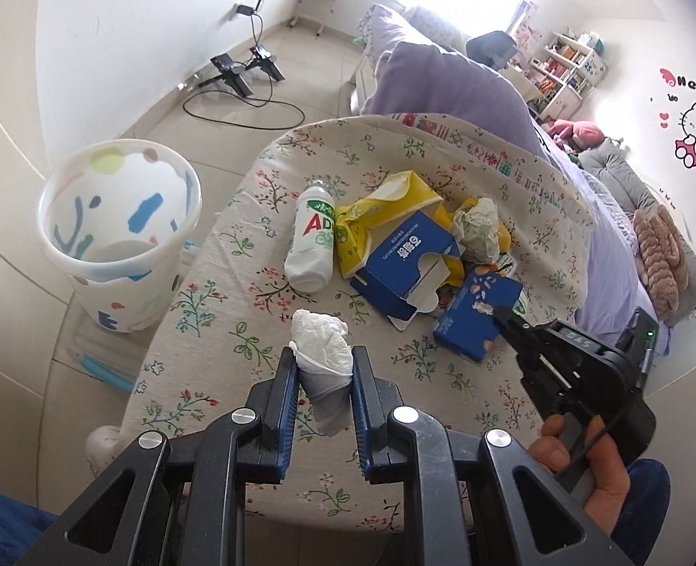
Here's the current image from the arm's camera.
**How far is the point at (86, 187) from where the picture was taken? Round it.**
In camera coordinates, the point at (86, 187) has a depth of 27 centimetres.

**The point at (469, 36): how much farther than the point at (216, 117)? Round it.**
From the camera, the point at (469, 36) is more distant than the point at (216, 117) by 104 centimetres.

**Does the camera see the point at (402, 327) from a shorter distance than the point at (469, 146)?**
Yes

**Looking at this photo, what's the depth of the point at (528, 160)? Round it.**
The point at (528, 160) appears at a camera distance of 37 centimetres.

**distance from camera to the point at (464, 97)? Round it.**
The distance between the lens and the point at (464, 97) is 35 centimetres.

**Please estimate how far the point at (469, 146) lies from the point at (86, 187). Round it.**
The distance from the point at (469, 146) to the point at (86, 187) is 51 centimetres.

